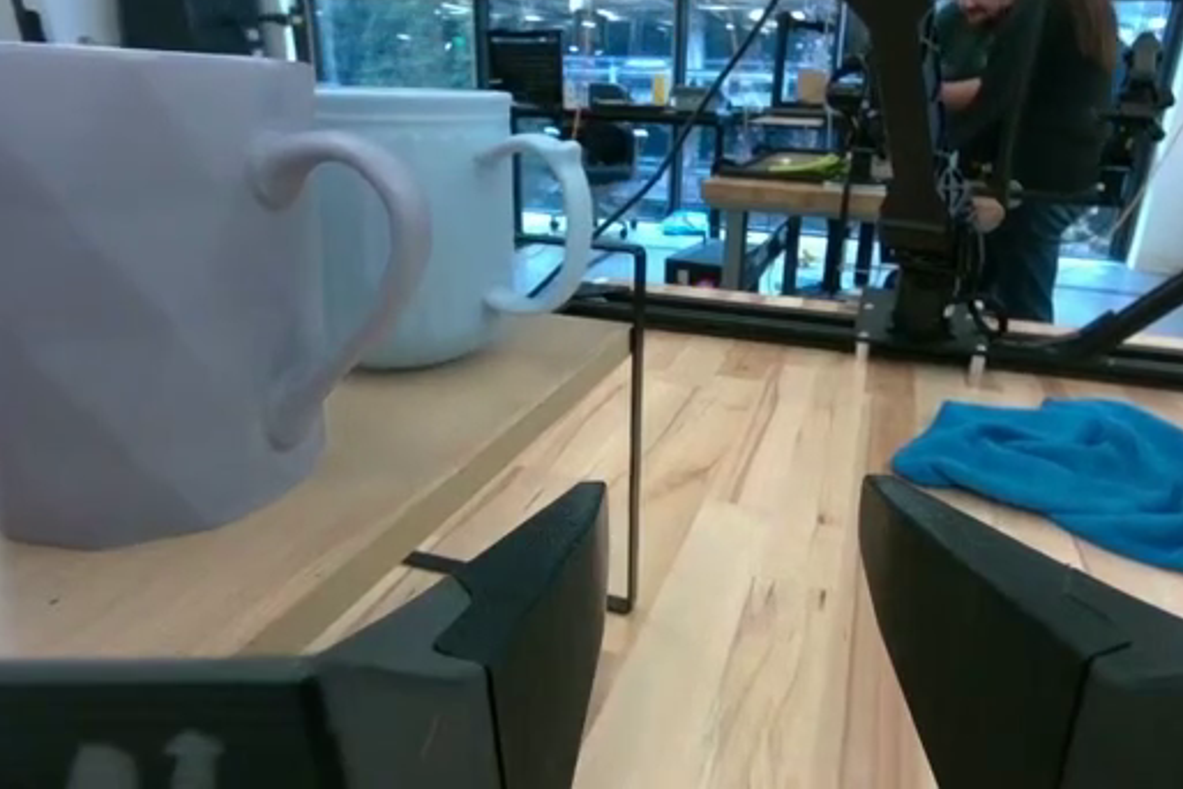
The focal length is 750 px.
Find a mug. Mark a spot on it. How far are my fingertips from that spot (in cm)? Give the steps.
Where the fingertips would meet: at (731, 513), depth ≈ 11.0 cm
Mug: at (130, 363), depth ≈ 14.5 cm
Ahead = object depth - fingertip depth = 14.5 - 11.0 = 3.5 cm
Right of the fingertips ≈ -11.4 cm
Down from the fingertips ≈ -2.3 cm
Total distance = √(ahead² + right² + down²) = √(3.5² + (-11.4)² + (-2.3)²) = 12.1 cm
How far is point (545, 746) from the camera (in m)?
0.073
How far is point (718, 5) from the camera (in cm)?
410.9
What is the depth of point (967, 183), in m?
0.651
